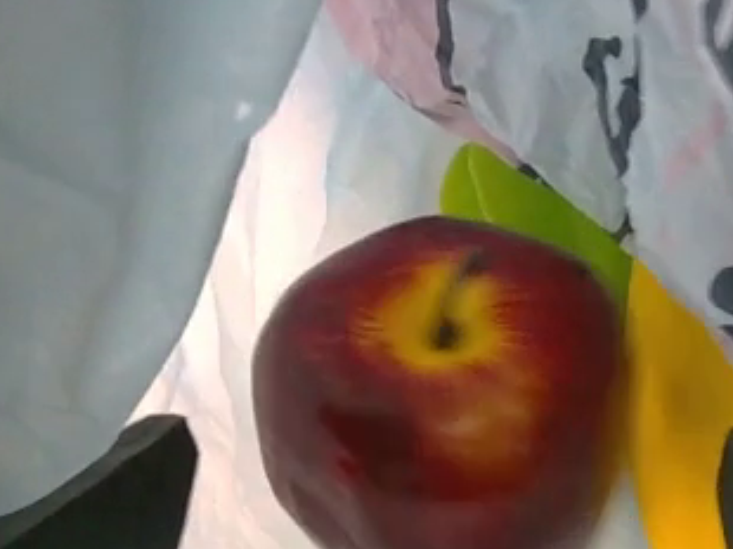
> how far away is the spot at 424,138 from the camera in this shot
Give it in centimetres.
30.2 cm.
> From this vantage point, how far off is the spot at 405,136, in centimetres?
30.6 cm.
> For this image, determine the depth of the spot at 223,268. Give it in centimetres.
33.7 cm.
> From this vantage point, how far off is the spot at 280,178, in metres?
0.328 m.
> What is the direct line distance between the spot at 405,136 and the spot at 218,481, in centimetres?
13.8 cm.
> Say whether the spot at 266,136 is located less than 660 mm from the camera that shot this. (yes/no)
Yes.
